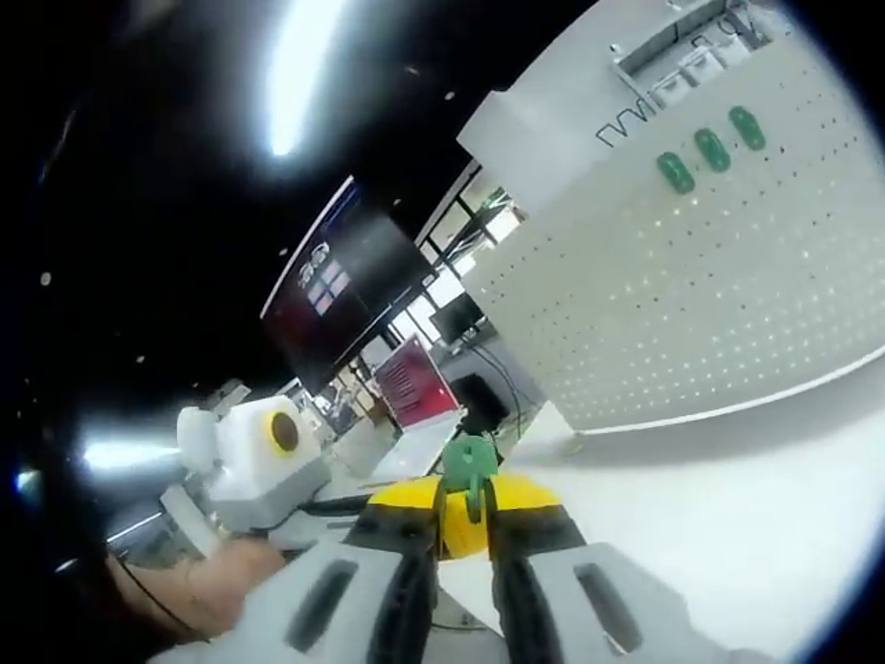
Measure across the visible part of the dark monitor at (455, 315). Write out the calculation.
Real size ≈ 34.5 cm
Endpoints: (447, 305), (467, 331)
Size in pixels = √((467 - 447)² + (331 - 305)²) = 33 px
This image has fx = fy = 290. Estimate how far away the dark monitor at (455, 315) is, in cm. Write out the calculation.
Distance from the camera = focal length × real size / size in pixels = 290 × 34.5 / 33 = 303.2 cm
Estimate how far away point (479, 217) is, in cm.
405.7
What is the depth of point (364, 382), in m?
4.33
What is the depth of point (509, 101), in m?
2.14
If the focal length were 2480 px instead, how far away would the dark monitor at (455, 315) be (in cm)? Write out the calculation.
Distance from the camera = focal length × real size / size in pixels = 2480 × 34.5 / 33 = 2592.7 cm
